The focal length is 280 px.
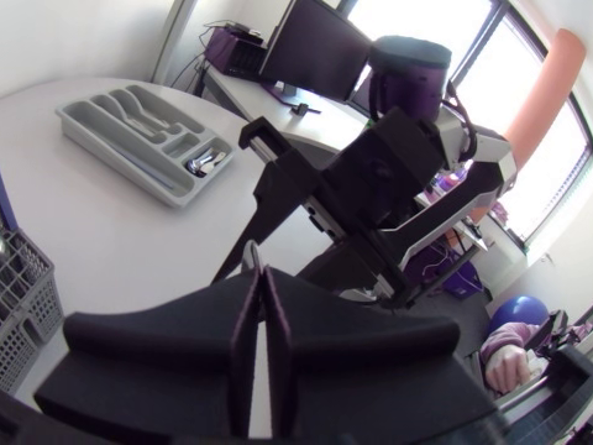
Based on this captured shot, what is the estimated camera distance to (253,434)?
0.900 ft

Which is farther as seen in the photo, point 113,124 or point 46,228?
point 113,124

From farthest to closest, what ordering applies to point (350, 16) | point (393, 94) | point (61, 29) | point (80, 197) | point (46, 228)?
point (350, 16)
point (61, 29)
point (80, 197)
point (46, 228)
point (393, 94)

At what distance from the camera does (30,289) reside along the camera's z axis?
149mm

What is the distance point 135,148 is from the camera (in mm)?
483

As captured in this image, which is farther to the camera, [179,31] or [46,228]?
[179,31]

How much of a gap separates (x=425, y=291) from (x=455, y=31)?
2.116 meters

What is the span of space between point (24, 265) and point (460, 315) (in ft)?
9.440

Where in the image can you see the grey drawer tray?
(145, 130)

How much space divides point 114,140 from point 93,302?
365 mm

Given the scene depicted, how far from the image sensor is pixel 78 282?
281 mm

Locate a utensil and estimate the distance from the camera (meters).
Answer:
(206, 161), 0.597 meters

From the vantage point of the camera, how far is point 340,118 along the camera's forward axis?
66.65 inches

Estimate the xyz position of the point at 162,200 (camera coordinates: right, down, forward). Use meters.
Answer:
(-0.238, -0.036, 0.459)

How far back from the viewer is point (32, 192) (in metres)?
0.302

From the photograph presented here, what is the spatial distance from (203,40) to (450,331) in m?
1.659

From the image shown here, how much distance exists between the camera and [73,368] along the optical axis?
3.1 centimetres

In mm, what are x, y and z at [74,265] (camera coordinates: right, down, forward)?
(-298, 66, 291)

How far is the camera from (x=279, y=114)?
114.6 centimetres
